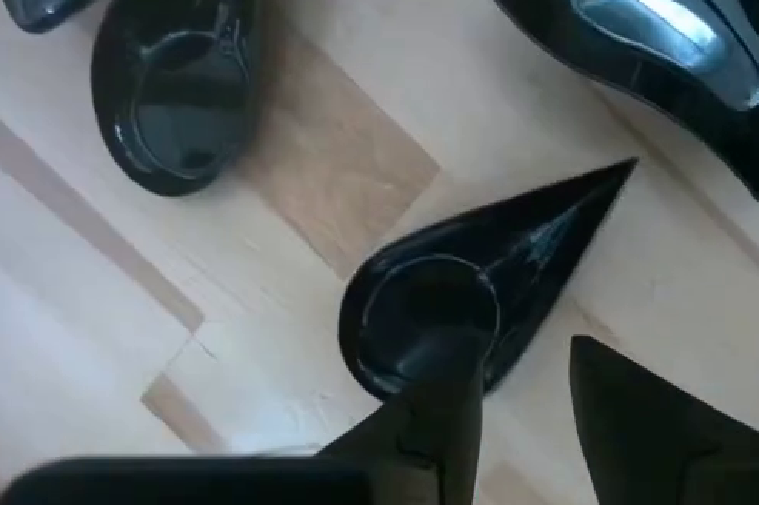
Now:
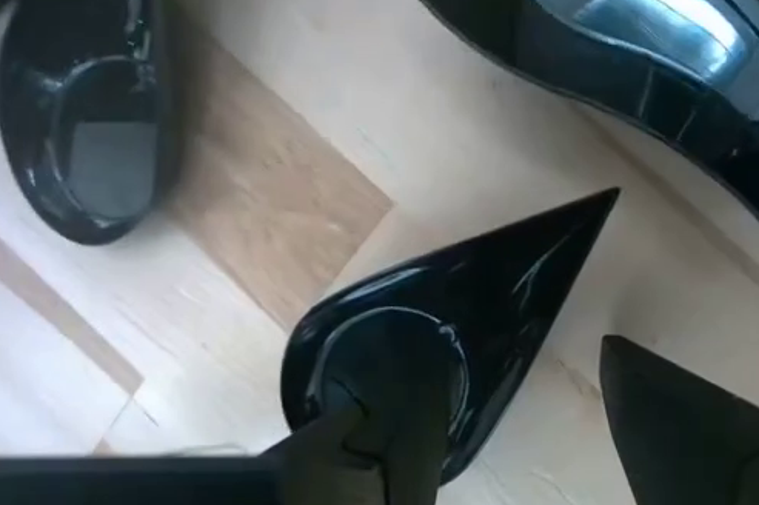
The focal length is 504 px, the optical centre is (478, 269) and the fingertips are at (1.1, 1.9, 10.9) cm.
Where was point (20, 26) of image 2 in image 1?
out of view
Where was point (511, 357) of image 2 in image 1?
[535, 304]
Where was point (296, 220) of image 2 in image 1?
[354, 181]
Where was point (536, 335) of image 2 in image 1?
[554, 287]
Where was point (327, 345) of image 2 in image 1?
[380, 287]
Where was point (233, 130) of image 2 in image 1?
[302, 100]
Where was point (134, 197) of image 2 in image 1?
[210, 156]
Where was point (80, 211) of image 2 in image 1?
[159, 166]
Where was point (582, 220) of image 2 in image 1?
[599, 188]
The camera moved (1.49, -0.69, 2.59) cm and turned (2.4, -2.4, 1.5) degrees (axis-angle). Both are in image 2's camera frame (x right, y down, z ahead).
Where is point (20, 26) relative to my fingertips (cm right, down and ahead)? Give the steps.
In image 1: out of view, so can't triangulate
Estimated depth: about 11.9 cm
Right of the camera = (x - centre x) * depth / focal length = (20 - 478) * 11.9 / 504 = -10.8 cm
Down from the camera = (y - centre y) * depth / focal length = (26 - 269) * 11.9 / 504 = -5.7 cm
Offset = (right, down, depth) - fingertips = (-10.8, -5.7, 11.9) - (1.1, 1.9, 10.9) = (-11.9, -7.6, 1.0) cm
Between the fingers? no
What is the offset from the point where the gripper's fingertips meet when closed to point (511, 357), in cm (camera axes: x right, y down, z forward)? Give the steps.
In image 1: (535, 304)
Lens distortion: small
Without the rotation = (535, 304) rotated by (-2.4, 2.4, -1.5) degrees = (558, 324)
Parallax in x = 558 - 511 = 47 px
Pixels from centre = 558 - 478 = 80 px
Depth = (focal length * move right - pixels from centre * move ahead) / parallax = (504 * 1.49 - 80 * 2.59) / 47 = (750.96 - 207.2) / 47 = 543.76 / 47 = 11.6 cm
Right of the camera = (x - centre x) * depth / focal length = (511 - 478) * 11.6 / 504 = 0.8 cm
Down from the camera = (y - centre y) * depth / focal length = (357 - 269) * 11.6 / 504 = 2.0 cm
Offset = (right, down, depth) - fingertips = (0.8, 2.0, 11.6) - (1.1, 1.9, 10.9) = (-0.3, 0.1, 0.7) cm
Between the fingers? maybe
